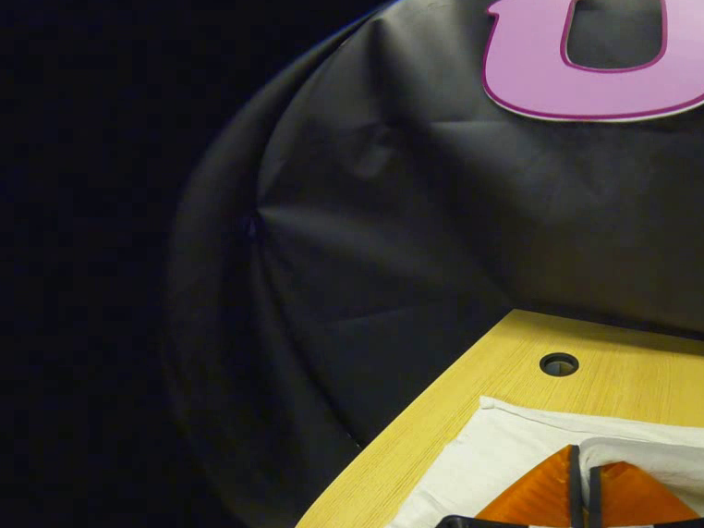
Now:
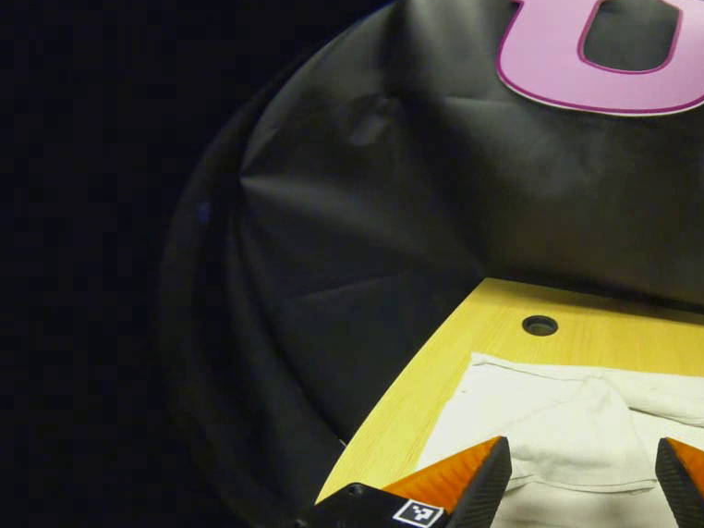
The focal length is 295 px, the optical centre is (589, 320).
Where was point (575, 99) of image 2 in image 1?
[569, 109]
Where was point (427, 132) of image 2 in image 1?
[427, 161]
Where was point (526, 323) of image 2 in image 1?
[544, 361]
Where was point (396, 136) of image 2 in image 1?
[400, 167]
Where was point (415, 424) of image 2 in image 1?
[410, 463]
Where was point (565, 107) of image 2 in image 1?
[561, 119]
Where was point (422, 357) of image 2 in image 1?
[431, 393]
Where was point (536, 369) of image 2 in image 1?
[547, 417]
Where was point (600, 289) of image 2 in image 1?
[630, 322]
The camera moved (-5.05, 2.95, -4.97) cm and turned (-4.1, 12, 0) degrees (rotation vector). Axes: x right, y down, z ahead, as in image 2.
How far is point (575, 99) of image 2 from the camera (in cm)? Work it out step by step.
Match in image 1: (569, 109)
Lens distortion: too large to triangulate
Depth by eye ≈ 25.2 cm
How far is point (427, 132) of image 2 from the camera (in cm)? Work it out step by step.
Match in image 1: (427, 161)
Lens distortion: too large to triangulate
Depth by eye ≈ 27.3 cm
